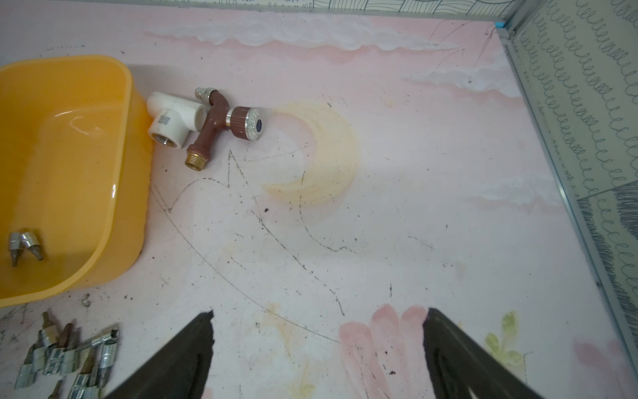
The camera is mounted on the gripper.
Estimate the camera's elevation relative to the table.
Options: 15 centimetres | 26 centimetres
26 centimetres
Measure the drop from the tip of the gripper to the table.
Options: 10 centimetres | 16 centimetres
16 centimetres
